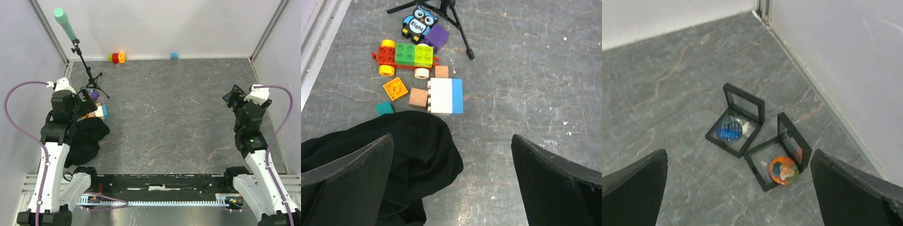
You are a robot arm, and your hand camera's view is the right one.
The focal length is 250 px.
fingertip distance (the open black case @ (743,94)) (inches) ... 9.1
